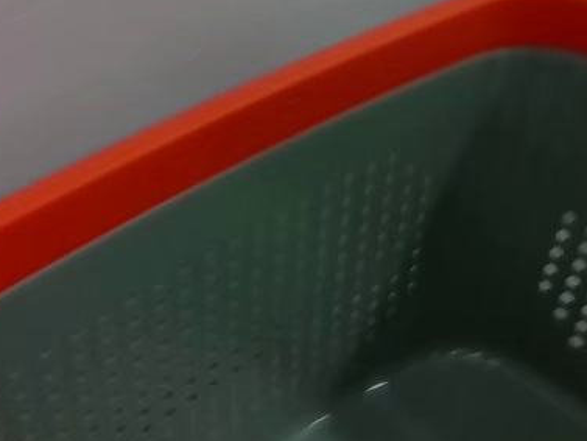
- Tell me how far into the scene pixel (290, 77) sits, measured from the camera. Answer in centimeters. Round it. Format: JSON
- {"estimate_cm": 29}
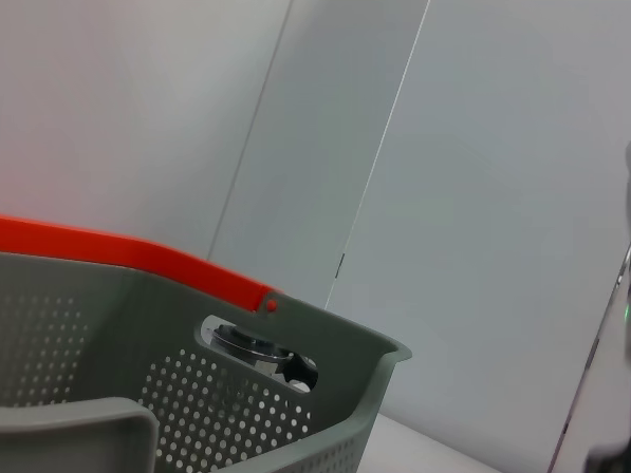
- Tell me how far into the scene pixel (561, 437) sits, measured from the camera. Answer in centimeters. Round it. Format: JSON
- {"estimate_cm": 87}
